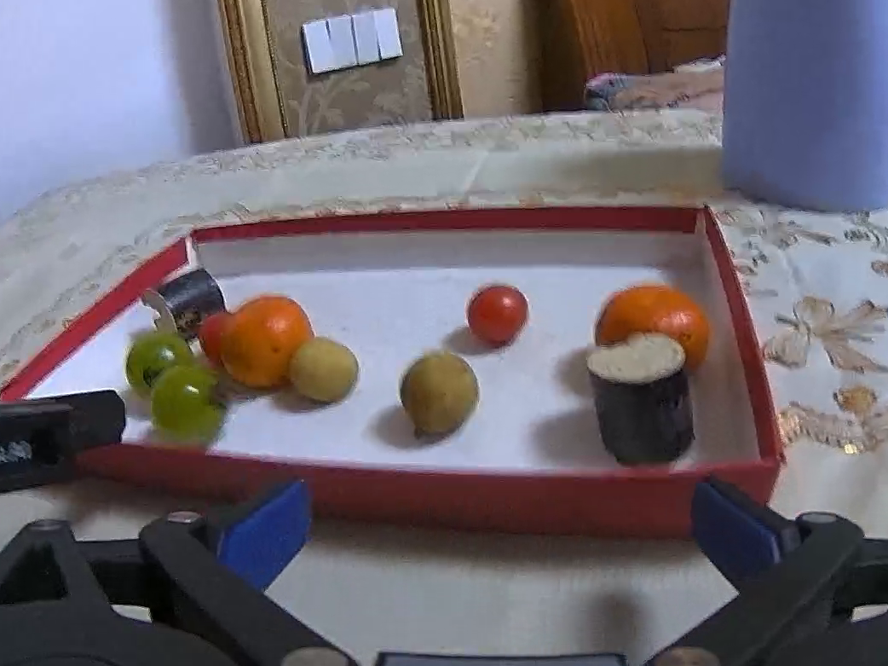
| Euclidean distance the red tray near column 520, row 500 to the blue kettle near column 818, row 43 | 0.357 m |
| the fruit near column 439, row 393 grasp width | 0.030 m |
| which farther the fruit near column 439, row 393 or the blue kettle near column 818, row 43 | the blue kettle |
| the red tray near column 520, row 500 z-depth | 0.176 m |
